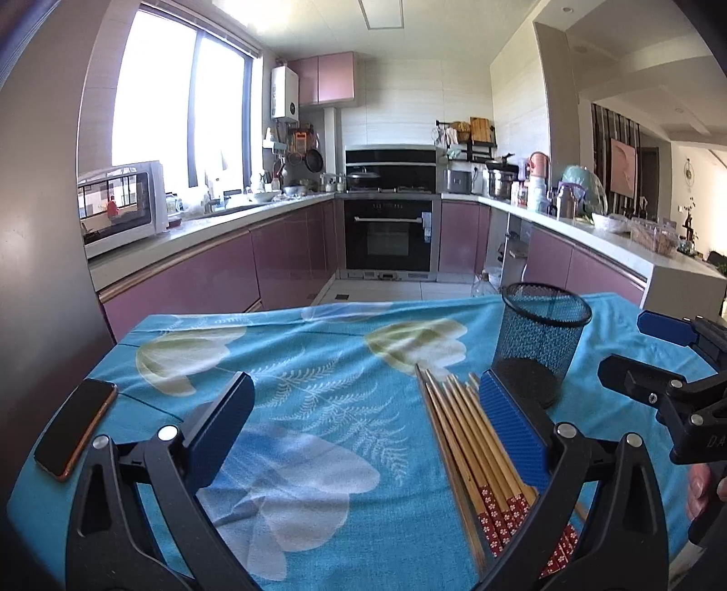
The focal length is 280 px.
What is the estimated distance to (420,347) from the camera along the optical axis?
32.3cm

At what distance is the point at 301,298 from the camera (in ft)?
5.703

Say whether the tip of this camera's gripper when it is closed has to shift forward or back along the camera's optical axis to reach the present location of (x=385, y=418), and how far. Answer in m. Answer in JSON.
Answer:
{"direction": "forward", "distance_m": 0.094}

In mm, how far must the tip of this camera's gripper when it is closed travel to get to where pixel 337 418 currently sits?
120

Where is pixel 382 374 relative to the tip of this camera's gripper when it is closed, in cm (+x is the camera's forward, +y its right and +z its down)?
(14.8, 1.7, 4.8)

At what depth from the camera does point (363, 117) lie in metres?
2.494

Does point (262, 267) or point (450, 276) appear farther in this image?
point (450, 276)

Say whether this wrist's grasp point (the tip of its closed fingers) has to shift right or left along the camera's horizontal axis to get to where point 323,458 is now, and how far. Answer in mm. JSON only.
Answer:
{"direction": "left", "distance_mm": 32}

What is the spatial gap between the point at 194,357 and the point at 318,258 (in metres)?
1.764

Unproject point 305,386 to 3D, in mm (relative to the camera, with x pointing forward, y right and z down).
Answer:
(262, -60, 92)

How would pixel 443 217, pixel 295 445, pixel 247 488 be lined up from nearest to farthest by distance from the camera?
pixel 247 488, pixel 295 445, pixel 443 217

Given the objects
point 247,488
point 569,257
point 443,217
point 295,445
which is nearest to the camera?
point 247,488

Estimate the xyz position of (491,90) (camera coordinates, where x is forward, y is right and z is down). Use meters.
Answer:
(2.152, 1.323, -2.141)

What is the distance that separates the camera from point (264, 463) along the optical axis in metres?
0.174

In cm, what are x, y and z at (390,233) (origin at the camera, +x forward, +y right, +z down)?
(238.0, 21.5, -52.0)

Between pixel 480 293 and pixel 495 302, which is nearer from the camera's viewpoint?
pixel 495 302

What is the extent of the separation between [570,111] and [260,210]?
2004mm

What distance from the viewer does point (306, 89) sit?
2.181m

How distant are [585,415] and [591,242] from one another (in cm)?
73.9

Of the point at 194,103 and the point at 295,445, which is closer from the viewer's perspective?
the point at 295,445

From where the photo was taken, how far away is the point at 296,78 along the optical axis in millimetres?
2081

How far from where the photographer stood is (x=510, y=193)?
1821mm

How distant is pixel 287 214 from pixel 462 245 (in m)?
1.544

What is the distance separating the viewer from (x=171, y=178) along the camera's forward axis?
1.246 m

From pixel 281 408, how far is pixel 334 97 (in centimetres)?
281.2

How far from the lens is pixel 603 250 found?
23.61 inches

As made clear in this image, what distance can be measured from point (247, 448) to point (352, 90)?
285.1 cm
